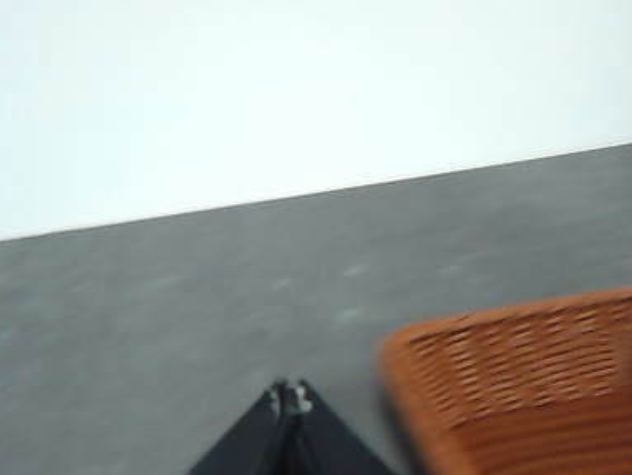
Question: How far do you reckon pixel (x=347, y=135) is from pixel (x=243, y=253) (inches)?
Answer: 7.2

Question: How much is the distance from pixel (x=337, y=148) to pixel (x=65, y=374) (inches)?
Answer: 15.0

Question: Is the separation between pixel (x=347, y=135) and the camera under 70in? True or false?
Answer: True

